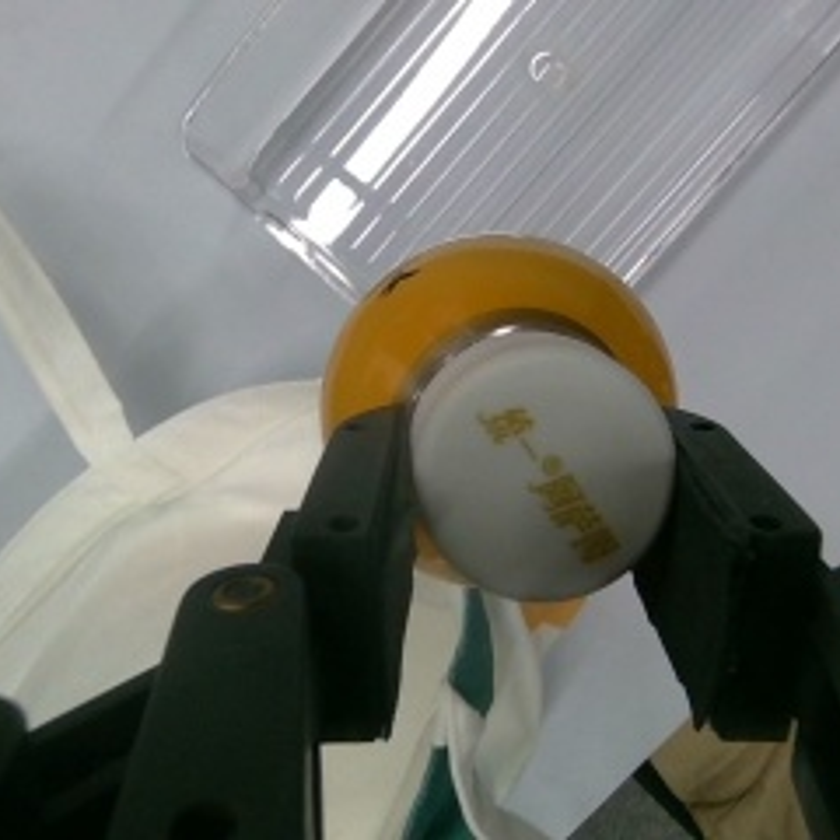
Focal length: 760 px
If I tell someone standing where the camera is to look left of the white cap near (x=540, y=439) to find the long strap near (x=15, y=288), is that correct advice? yes
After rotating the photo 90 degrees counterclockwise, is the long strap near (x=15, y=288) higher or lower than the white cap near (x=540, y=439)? lower
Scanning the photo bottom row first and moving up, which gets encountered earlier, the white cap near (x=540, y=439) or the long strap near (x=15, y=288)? the white cap
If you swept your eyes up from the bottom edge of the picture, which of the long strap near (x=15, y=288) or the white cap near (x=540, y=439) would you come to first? the white cap
